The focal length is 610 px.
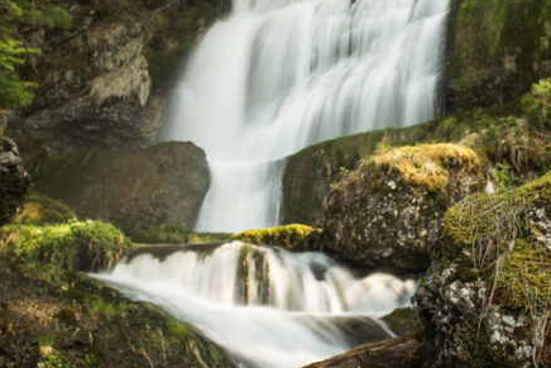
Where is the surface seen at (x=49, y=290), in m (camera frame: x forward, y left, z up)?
(7.98, 2.55, -1.25)

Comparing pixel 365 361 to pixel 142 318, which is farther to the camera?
pixel 142 318

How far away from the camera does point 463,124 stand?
1158cm

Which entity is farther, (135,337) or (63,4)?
(63,4)

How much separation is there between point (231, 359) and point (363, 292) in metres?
2.51

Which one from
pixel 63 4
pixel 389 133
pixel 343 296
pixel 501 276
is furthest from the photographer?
pixel 63 4

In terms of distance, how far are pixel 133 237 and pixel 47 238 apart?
4192 mm

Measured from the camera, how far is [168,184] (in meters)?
15.6

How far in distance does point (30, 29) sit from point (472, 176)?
14.6 metres

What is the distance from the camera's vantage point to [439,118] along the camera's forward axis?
13514 millimetres

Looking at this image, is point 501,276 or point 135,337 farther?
point 135,337

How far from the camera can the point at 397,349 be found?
434 centimetres

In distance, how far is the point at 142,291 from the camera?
31.1ft

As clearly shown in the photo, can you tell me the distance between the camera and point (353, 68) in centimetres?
1633

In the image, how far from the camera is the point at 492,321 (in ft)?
10.1

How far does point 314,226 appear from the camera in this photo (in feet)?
38.6

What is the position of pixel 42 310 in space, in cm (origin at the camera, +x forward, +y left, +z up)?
(744, 245, -138)

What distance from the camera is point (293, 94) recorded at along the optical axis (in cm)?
1769

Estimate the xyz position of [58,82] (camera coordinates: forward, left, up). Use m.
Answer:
(19.40, 6.00, 2.94)

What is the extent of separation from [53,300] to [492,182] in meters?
6.08

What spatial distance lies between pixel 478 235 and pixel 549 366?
3.00 ft

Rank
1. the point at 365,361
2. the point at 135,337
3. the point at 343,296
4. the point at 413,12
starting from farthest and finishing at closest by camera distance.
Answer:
the point at 413,12
the point at 343,296
the point at 135,337
the point at 365,361

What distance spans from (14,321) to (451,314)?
5.24 meters
